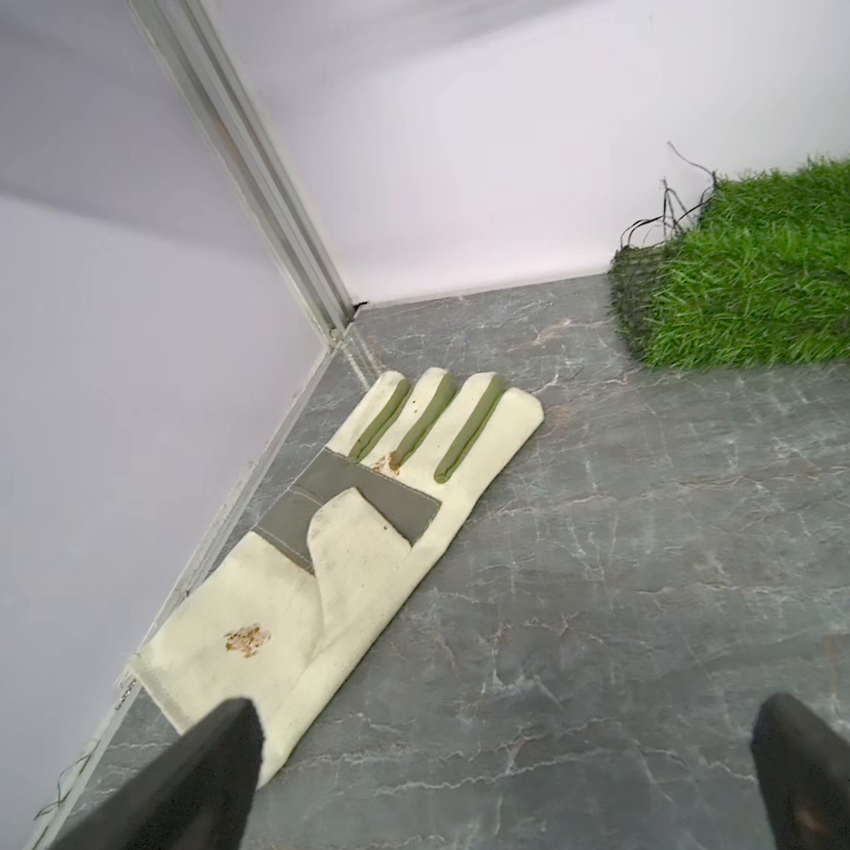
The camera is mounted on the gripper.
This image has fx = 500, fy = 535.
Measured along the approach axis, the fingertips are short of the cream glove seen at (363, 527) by 7 inches.
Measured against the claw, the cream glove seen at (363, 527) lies left.
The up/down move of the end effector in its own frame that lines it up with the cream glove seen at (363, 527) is 4 inches down.
